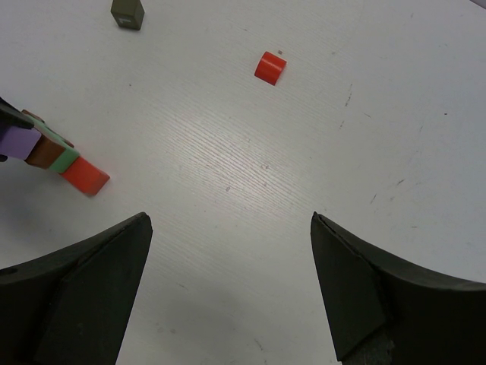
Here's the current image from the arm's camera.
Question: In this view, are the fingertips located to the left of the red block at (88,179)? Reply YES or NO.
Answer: NO

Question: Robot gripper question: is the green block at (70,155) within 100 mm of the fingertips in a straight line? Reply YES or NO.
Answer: NO

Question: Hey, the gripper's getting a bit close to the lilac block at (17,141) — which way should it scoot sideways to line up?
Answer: Left

